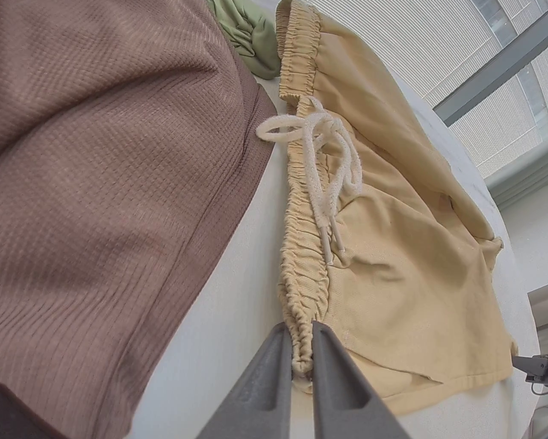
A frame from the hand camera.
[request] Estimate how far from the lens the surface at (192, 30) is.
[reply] 109 mm.
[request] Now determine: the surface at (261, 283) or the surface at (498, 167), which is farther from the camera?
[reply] The surface at (498, 167).
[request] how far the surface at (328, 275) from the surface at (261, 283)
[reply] 34 mm.
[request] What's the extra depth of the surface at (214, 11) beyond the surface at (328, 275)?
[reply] 55 mm.
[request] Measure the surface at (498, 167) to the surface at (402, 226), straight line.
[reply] 1954 mm.
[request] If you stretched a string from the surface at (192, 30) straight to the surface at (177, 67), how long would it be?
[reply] 47 mm.
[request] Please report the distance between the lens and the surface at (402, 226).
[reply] 155 mm.
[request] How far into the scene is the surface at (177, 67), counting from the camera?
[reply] 92 mm.
